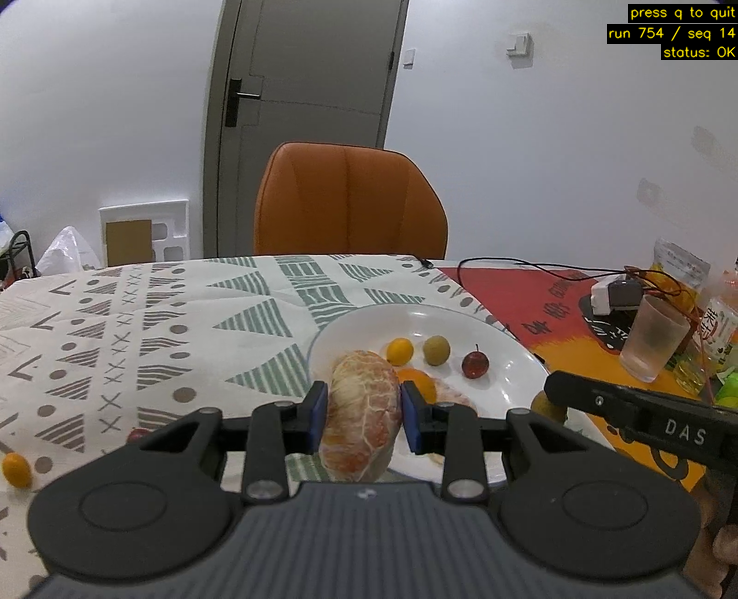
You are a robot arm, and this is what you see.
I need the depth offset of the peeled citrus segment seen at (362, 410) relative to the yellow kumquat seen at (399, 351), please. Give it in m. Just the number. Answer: -0.172
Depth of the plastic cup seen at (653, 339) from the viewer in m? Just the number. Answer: 0.328
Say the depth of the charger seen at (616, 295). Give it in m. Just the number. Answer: 0.479
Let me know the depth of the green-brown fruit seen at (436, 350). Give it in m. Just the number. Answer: 0.305
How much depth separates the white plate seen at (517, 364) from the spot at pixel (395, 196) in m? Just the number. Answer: 0.502
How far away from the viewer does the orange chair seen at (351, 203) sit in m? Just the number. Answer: 0.773
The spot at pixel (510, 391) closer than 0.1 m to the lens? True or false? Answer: false
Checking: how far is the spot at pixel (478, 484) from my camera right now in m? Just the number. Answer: 0.061
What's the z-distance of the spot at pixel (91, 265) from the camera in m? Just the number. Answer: 1.154
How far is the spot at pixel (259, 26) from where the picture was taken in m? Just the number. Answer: 1.095
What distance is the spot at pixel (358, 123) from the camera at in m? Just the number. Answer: 1.529
